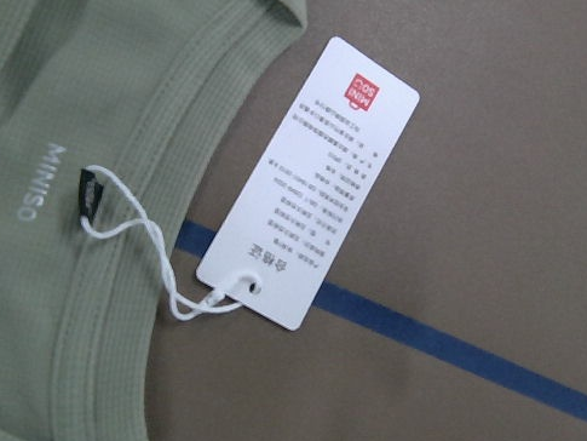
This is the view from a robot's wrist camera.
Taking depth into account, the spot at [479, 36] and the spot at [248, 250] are 124 mm apart.
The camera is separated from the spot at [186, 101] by 183 mm.
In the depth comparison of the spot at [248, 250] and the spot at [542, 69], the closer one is the spot at [248, 250].
